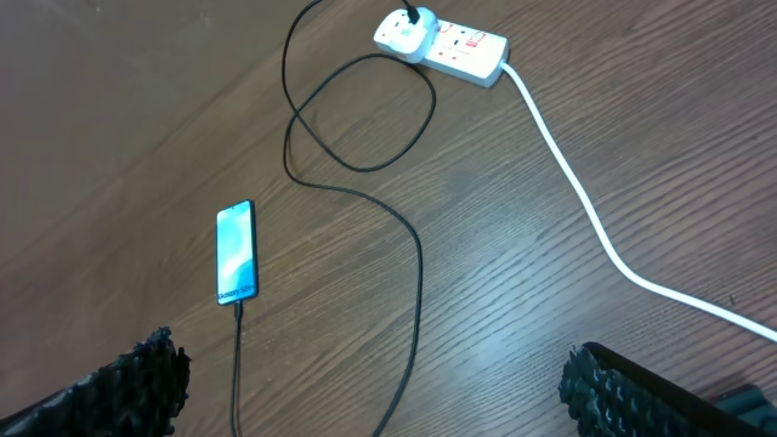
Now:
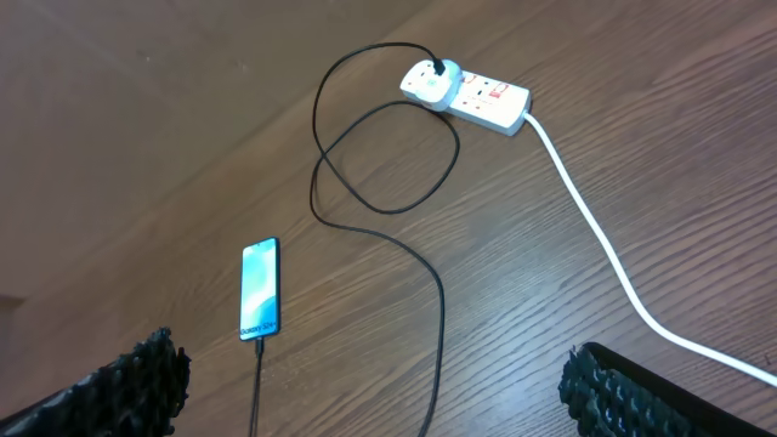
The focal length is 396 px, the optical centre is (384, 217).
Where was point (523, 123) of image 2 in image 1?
[501, 73]
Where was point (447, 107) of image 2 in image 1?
[422, 58]
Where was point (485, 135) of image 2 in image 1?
[461, 87]
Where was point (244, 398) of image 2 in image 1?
[225, 361]
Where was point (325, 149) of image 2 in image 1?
[298, 107]
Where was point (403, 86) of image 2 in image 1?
[377, 38]
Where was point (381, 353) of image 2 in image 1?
[361, 311]
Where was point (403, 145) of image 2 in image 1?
[378, 100]
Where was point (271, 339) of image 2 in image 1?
[249, 302]
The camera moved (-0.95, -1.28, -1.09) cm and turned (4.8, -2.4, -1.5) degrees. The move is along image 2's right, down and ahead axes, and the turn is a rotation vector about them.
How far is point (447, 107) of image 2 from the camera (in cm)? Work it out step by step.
In image 1: (422, 58)
Lens distortion: small
With the camera's turn undone = (422, 58) rotated by (-4.8, 2.4, 1.5) degrees = (441, 96)
Parallax in y = 96 - 107 = -11 px
Pixels from centre = 96 - 217 = -121 px
Depth = (focal length * move down - pixels from centre * move ahead) / parallax = (396 * (-1.28) - (-121) * (-1.09)) / (-11) = (-506.88 - 131.89) / (-11) = -638.77 / (-11) = 58.1 cm
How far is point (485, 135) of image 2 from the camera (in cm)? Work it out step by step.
In image 1: (461, 87)
Lens distortion: small
With the camera's turn undone = (461, 87) rotated by (-4.8, 2.4, 1.5) degrees = (479, 124)
Parallax in y = 124 - 135 = -11 px
Pixels from centre = 124 - 217 = -93 px
Depth = (focal length * move down - pixels from centre * move ahead) / parallax = (396 * (-1.28) - (-93) * (-1.09)) / (-11) = (-506.88 - 101.37) / (-11) = -608.25 / (-11) = 55.3 cm
